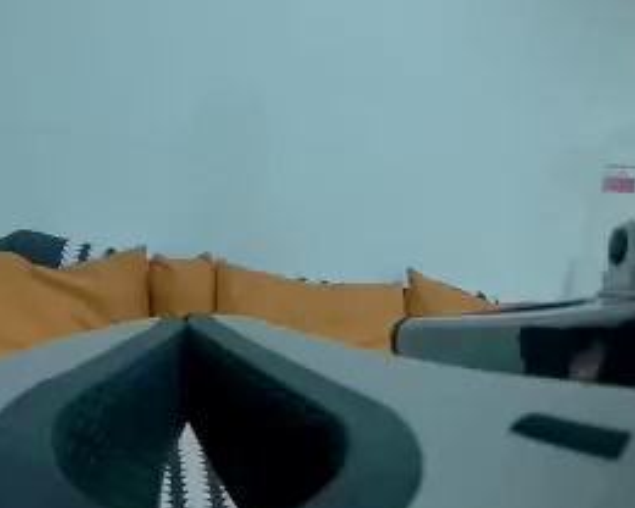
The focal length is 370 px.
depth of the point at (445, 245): 131 centimetres
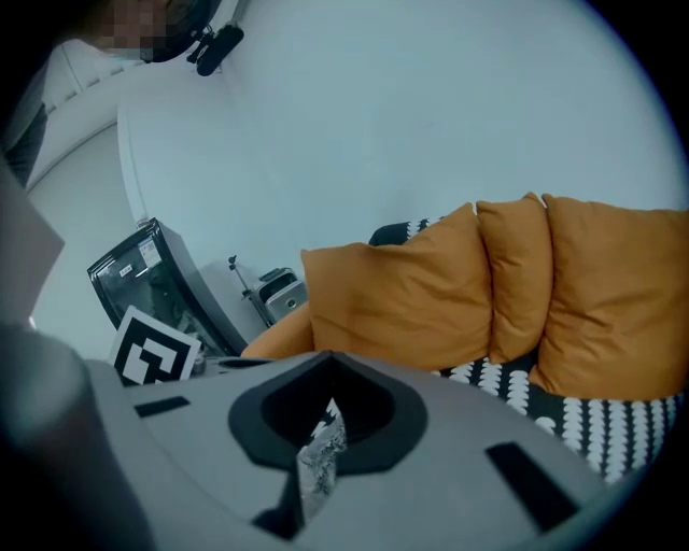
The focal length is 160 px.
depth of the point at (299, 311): 51 centimetres
